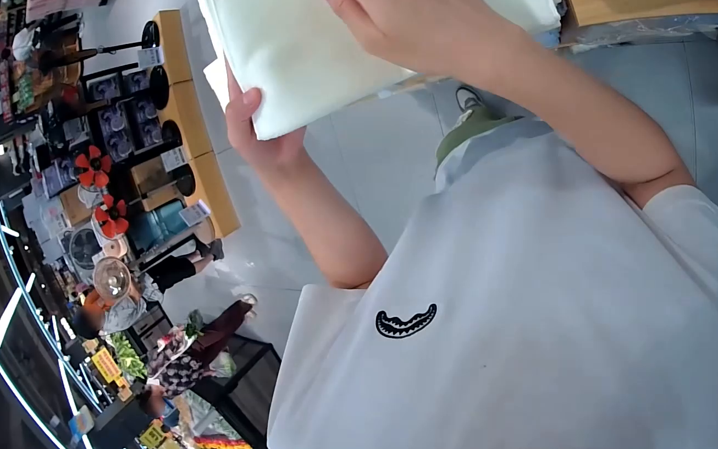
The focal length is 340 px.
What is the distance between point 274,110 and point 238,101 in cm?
3.5

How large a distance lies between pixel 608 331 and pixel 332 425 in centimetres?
21.5

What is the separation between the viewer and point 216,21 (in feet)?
0.738

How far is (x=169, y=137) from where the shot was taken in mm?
2455

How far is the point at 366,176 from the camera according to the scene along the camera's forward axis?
1.843 metres

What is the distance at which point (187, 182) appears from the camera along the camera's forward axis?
2.517 metres

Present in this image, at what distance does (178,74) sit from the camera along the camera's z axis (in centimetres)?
213.4

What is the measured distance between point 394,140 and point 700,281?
5.226 ft

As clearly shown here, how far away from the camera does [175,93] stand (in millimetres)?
2215

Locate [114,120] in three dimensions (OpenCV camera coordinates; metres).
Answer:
(-1.973, -0.765, 2.068)

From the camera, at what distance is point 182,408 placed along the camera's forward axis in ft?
11.888

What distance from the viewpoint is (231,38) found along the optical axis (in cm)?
23.4

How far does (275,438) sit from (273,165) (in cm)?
27.2

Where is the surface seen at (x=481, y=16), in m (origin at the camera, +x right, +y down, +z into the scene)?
(0.077, -0.138, 0.183)

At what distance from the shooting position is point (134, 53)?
1926 mm

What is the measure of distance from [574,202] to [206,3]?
0.378 metres

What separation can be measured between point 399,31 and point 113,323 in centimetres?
273.2

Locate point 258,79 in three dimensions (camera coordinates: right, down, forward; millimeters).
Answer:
(-88, -119, 258)
